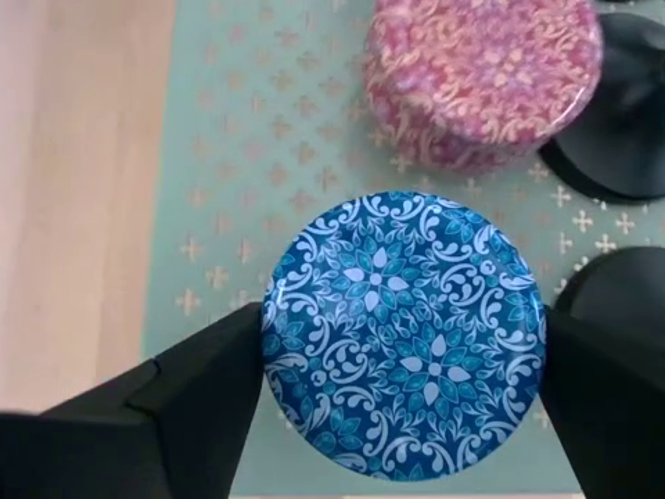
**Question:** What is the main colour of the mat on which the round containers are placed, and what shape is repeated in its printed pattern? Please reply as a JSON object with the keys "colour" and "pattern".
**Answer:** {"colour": "pale green", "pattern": "crosses"}

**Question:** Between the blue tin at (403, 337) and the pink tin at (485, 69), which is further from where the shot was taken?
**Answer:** The pink tin.

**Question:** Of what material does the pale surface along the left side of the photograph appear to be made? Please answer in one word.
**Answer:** Wood

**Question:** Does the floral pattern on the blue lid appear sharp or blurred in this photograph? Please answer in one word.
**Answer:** Sharp

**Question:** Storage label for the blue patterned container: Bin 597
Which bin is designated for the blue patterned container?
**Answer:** It is Bin 597.

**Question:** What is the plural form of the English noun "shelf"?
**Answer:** The plural form of "shelf" is "shelves".

